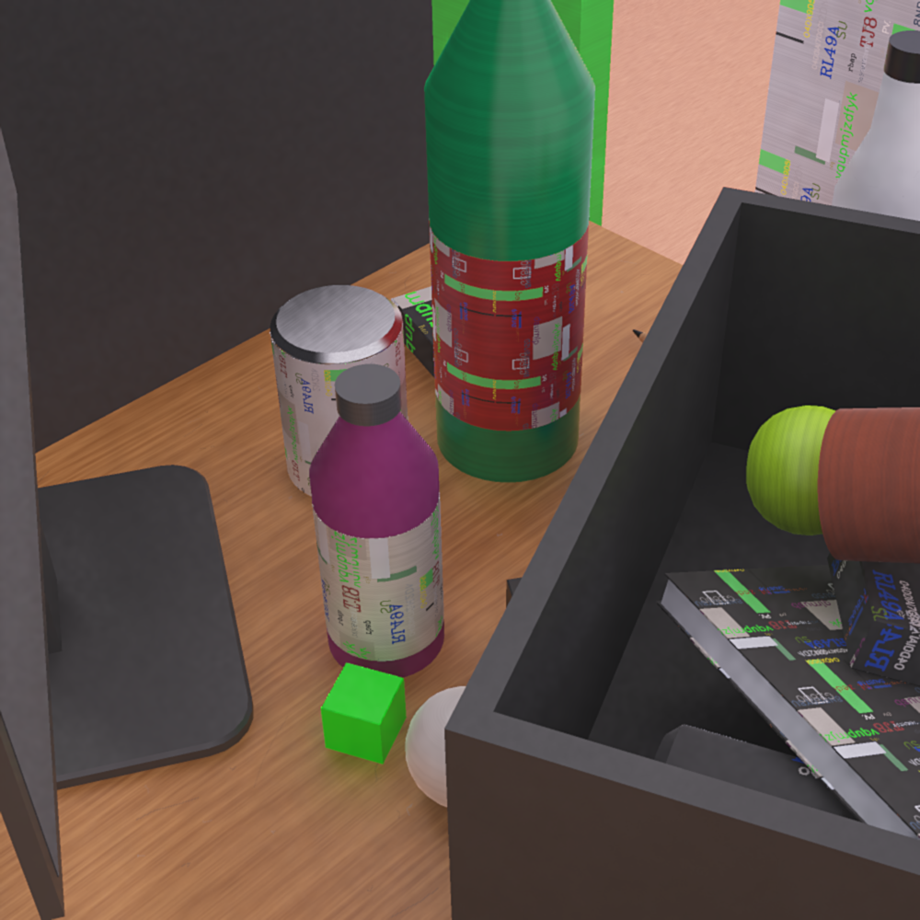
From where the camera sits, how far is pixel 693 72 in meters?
3.15

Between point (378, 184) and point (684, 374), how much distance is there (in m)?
0.51

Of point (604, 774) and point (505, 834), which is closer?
point (604, 774)

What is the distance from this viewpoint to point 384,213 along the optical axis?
1.18 meters

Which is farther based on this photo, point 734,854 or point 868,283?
point 868,283

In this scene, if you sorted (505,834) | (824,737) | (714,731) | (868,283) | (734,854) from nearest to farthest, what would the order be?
(734,854) < (505,834) < (824,737) < (714,731) < (868,283)

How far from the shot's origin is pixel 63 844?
659 millimetres

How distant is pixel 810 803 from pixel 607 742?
0.14 m

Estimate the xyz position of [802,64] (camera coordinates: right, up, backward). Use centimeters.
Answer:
(31.0, 35.7, -128.3)

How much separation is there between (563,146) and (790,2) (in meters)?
0.65

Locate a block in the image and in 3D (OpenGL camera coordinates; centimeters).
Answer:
[363,713], at (-4.6, -12.1, -67.6)

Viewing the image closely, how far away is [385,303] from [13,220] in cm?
21.8

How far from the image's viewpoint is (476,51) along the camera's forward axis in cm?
69.5

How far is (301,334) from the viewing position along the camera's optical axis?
2.552 feet

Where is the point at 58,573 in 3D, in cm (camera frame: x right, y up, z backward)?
(-22.1, -6.3, -78.1)

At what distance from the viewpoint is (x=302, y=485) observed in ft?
2.74

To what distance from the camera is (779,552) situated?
2.605 feet

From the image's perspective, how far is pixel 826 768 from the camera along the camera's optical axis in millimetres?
576
